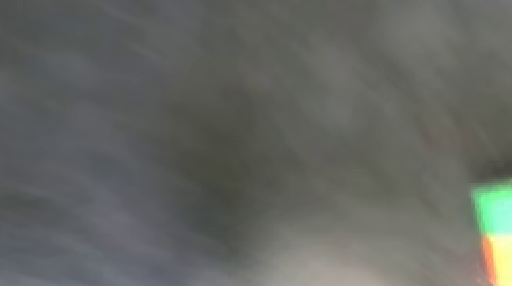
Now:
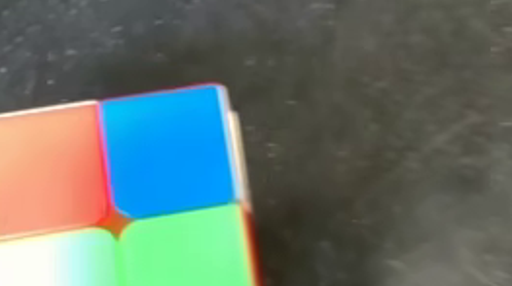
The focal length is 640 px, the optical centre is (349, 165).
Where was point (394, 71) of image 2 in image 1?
out of view
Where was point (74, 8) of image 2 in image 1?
out of view
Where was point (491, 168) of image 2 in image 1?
out of view
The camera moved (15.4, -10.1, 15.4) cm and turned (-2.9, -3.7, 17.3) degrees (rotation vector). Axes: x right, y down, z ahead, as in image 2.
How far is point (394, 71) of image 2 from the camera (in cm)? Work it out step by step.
Same point in image 1: out of view, so can't triangulate
Depth ~ 19.1 cm
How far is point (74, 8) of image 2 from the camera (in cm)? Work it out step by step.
Same point in image 1: out of view, so can't triangulate
Depth ~ 18.4 cm
